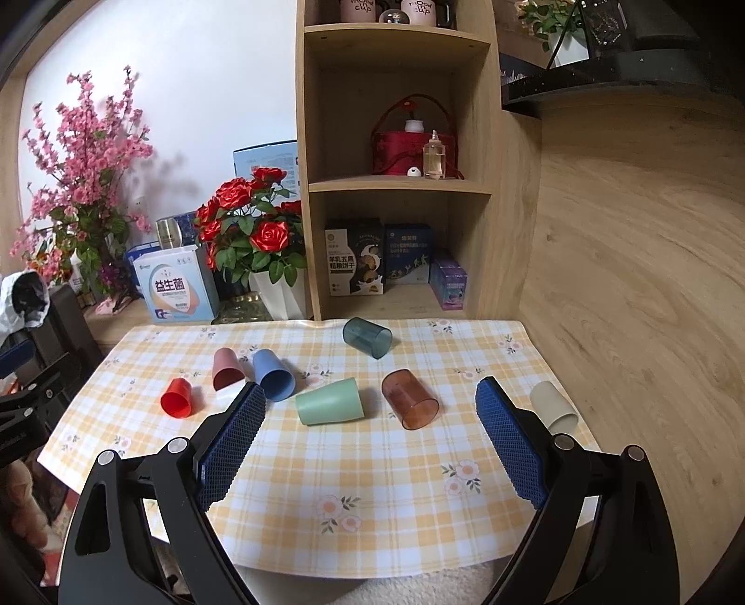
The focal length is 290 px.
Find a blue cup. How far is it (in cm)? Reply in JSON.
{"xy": [267, 364], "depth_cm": 50.8}
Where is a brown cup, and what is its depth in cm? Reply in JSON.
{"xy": [409, 399], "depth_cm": 44.2}
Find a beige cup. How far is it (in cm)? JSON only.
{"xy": [552, 406], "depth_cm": 39.9}
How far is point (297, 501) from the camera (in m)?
0.342
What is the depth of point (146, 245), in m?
0.938
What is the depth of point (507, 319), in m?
0.749
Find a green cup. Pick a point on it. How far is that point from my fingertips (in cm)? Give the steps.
Where the fingertips would meet: at (369, 389), depth ≈ 12.9 cm
Green cup: at (329, 404), depth ≈ 45.0 cm
Forward = object depth - fingertip depth = 45.0 - 12.9 = 32.1 cm
Right of the fingertips ≈ -6.2 cm
Down from the fingertips ≈ 11.7 cm
Total distance = √(forward² + right² + down²) = √(32.1² + (-6.2)² + 11.7²) = 34.7 cm
